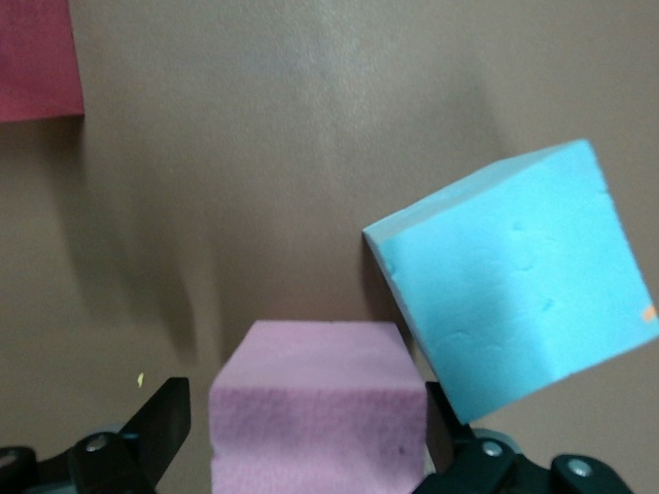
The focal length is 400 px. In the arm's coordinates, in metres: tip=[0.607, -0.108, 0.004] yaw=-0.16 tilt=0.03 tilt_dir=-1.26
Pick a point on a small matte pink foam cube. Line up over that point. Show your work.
Small matte pink foam cube: pixel (319, 401)
Spot straight below the gripper: (307, 402)
Error right in the picture ≈ 0.007 m
Error up in the picture ≈ 0.027 m
Picture right, in the arm's axes = (cos(yaw), sin(yaw)) = (cos(-0.16), sin(-0.16)) = (0.987, -0.159)
Picture up, in the arm's axes = (-sin(yaw), cos(yaw)) = (0.159, 0.987)
Move = error right × picture right + error up × picture up = 0.007 × (0.987, -0.159) + 0.027 × (0.159, 0.987) = (0.011, 0.026) m
New position = tip + move = (0.607, -0.108) + (0.011, 0.026) = (0.618, -0.082) m
Length of the move = √(0.011² + 0.026²) = 0.028 m
Lined up to begin with (within 0.02 m)? 0.028 ≥ 0.02, so no
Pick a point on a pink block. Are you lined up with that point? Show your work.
Pink block: pixel (39, 79)
Spot straight below the gripper: (307, 402)
Error right in the picture ≈ -0.088 m
Error up in the picture ≈ 0.126 m
Picture right, in the arm's axes = (cos(yaw), sin(yaw)) = (cos(-0.16), sin(-0.16)) = (0.987, -0.159)
Picture up, in the arm's axes = (-sin(yaw), cos(yaw)) = (0.159, 0.987)
Move = error right × picture right + error up × picture up = -0.088 × (0.987, -0.159) + 0.126 × (0.159, 0.987) = (-0.067, 0.138) m
New position = tip + move = (0.607, -0.108) + (-0.067, 0.138) = (0.540, 0.030) m
Length of the move = √((-0.067)² + 0.138²) = 0.153 m
Lined up (within 0.02 m)? 0.153 ≥ 0.02, so no
